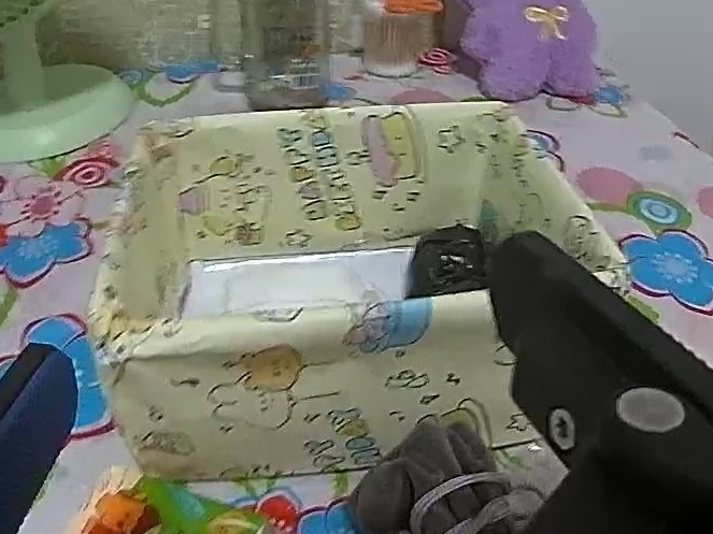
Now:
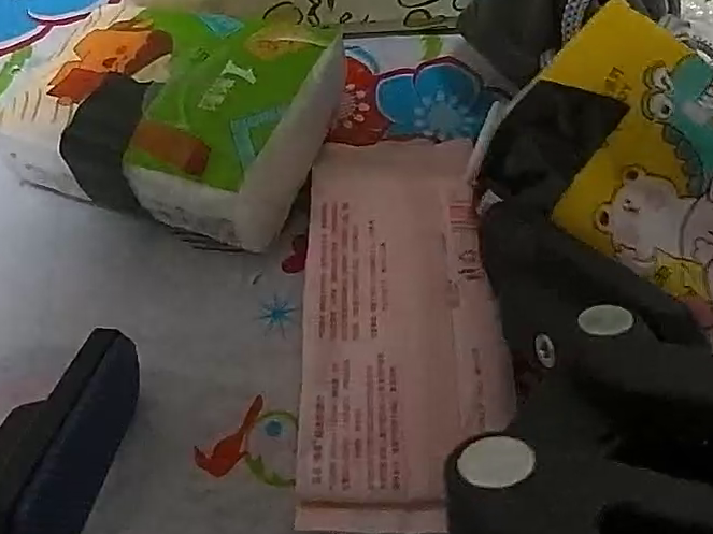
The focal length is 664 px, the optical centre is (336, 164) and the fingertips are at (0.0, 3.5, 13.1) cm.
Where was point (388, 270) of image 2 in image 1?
out of view
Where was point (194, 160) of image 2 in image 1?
out of view
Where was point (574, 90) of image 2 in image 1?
out of view
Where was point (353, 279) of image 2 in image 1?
out of view
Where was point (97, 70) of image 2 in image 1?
[113, 529]
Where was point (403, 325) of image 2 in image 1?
out of view
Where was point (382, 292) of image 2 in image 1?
out of view
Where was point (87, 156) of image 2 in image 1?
out of view
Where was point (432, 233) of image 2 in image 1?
out of view
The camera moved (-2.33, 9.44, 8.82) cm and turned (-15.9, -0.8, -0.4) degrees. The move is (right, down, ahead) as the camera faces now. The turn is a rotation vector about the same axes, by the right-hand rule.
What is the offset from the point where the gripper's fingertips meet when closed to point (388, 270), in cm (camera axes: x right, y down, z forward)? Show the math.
In image 1: out of view, so can't triangulate
Depth ≈ 12.8 cm
Right of the camera = (x − centre x) × depth ÷ focal length = (388 − 336) × 12.8 ÷ 664 = 1.0 cm
Down from the camera = (y − centre y) × depth ÷ focal length = (270 − 164) × 12.8 ÷ 664 = 2.0 cm
From the fingertips = (right, down, depth) − fingertips = (1.0, 2.0, 12.8) − (0.0, 3.5, 13.1) = (1.0, -1.5, -0.3) cm
Between the fingers? maybe
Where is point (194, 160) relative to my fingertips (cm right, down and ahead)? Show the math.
In image 1: out of view, so can't triangulate
Depth ≈ 12.7 cm
Right of the camera = (x − centre x) × depth ÷ focal length = (194 − 336) × 12.7 ÷ 664 = -2.7 cm
Down from the camera = (y − centre y) × depth ÷ focal length = (160 − 164) × 12.7 ÷ 664 = -0.1 cm
From the fingertips = (right, down, depth) − fingertips = (-2.7, -0.1, 12.7) − (0.0, 3.5, 13.1) = (-2.7, -3.6, -0.4) cm
Between the fingers? no
